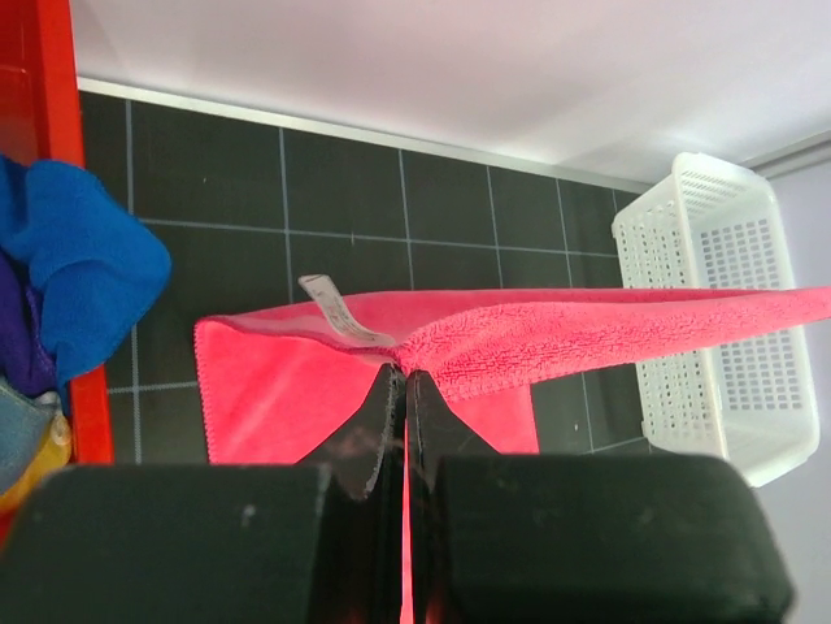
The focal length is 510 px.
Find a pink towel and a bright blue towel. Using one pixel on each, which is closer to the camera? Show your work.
Pink towel: pixel (283, 380), depth ~ 36.5 cm
Bright blue towel: pixel (99, 269), depth ~ 23.8 cm
Comparison: 23.8 < 36.5
Answer: bright blue towel
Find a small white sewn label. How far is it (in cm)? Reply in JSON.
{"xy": [359, 334], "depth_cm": 16.7}
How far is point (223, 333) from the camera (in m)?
0.35
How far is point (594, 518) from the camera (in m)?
0.03
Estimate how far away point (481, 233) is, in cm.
49.5
